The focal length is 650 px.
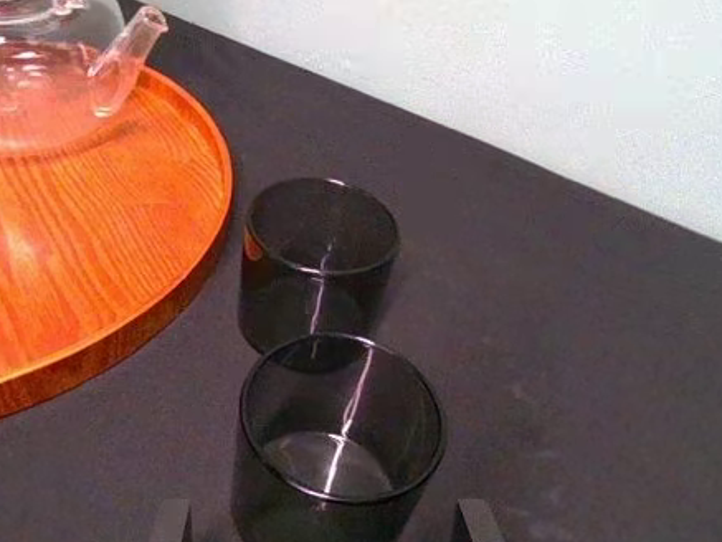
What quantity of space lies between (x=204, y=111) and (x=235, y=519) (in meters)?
0.270

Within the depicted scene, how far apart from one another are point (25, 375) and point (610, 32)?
1.216ft

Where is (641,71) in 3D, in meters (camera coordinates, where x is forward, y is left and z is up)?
(0.411, -0.165, 0.117)

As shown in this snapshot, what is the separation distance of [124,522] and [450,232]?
0.777 feet

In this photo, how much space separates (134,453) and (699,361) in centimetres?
27.0

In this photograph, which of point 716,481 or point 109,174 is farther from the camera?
point 109,174

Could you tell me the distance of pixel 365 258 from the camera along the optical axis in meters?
0.303

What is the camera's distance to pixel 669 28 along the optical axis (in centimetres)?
39.4

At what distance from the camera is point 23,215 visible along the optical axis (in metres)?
0.323

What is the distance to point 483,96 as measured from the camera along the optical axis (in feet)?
1.522

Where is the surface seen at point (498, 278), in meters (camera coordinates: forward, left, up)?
(0.353, -0.072, -0.005)

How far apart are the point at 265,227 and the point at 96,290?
0.085m

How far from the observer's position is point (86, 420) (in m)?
0.241

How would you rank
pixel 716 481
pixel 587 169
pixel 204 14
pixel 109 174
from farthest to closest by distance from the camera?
pixel 204 14
pixel 587 169
pixel 109 174
pixel 716 481

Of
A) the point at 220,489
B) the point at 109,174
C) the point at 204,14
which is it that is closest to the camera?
the point at 220,489

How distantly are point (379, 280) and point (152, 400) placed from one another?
0.339 feet

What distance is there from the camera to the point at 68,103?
0.342 meters

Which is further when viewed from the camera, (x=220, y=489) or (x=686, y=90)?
(x=686, y=90)

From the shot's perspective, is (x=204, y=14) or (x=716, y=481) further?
(x=204, y=14)

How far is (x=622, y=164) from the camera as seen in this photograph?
0.442m

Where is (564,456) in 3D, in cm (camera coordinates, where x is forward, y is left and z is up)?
(27.0, -8.3, -7.7)

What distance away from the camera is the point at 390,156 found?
430mm

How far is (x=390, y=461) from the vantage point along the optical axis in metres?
0.239
